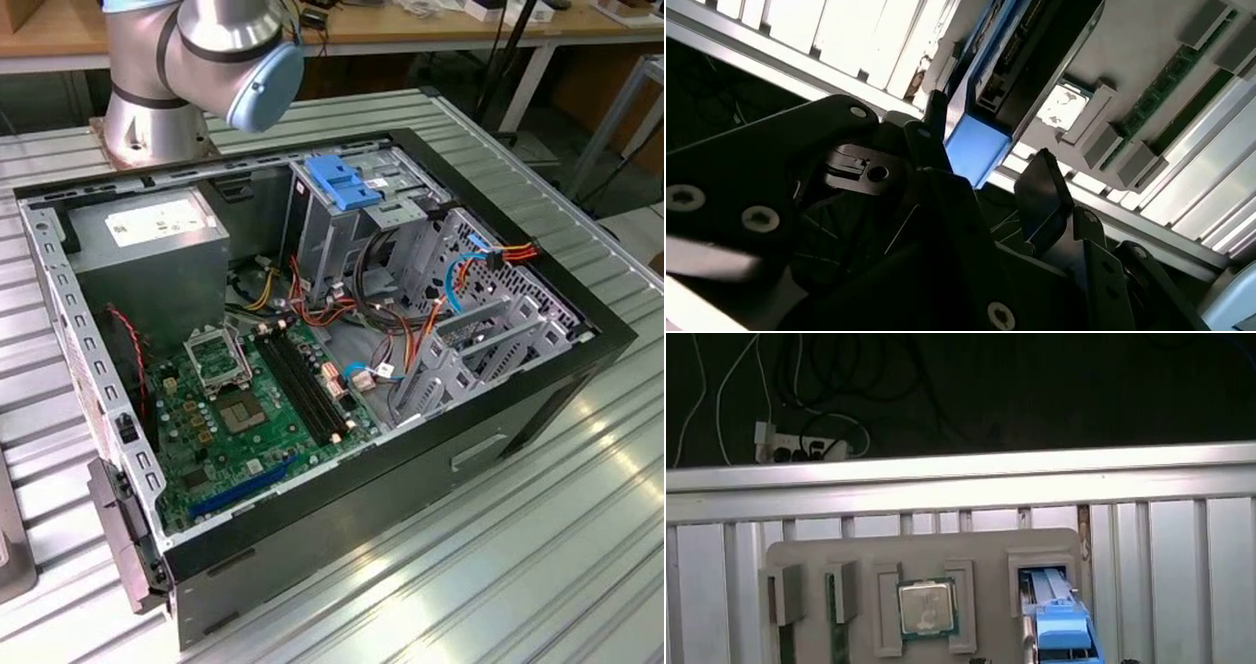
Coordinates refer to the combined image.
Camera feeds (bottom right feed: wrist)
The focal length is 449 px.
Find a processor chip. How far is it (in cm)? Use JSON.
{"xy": [927, 607], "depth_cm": 28.0}
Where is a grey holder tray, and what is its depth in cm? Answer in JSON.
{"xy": [993, 554], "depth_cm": 29.3}
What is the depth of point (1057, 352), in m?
1.132
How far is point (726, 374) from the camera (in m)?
1.133
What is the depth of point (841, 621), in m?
0.269
